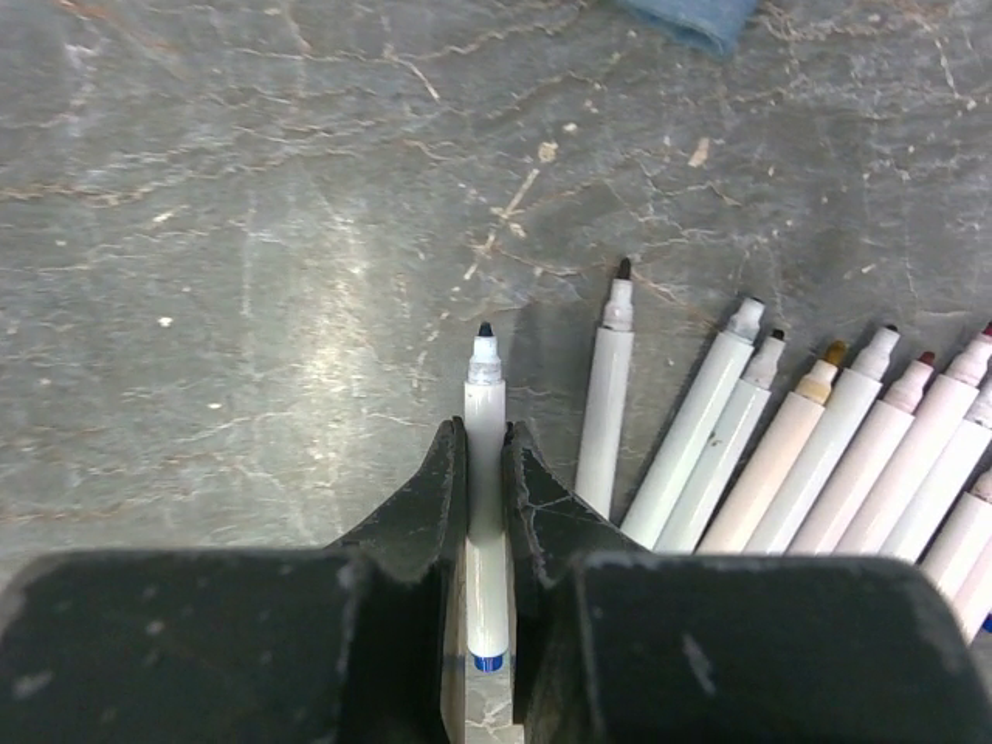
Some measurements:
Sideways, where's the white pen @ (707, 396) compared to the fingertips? Estimate: 0.06 meters right.
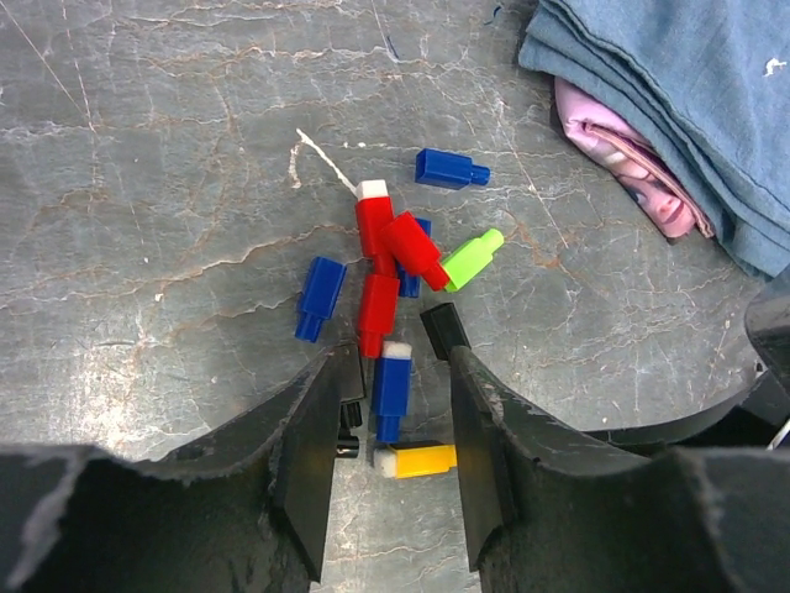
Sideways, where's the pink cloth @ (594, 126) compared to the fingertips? Estimate: 0.10 meters right.
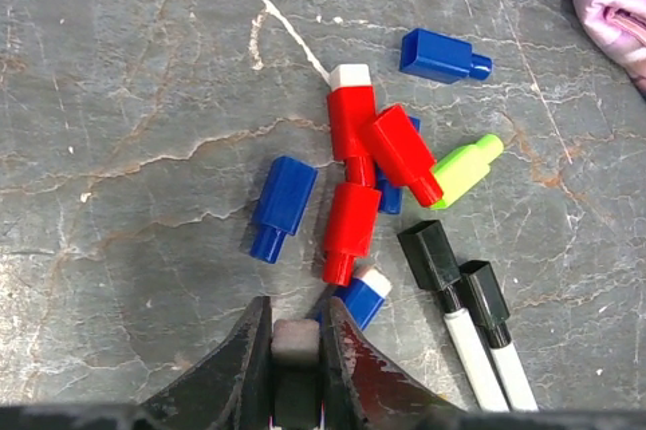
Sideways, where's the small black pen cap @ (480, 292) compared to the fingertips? Estimate: 0.07 meters right.
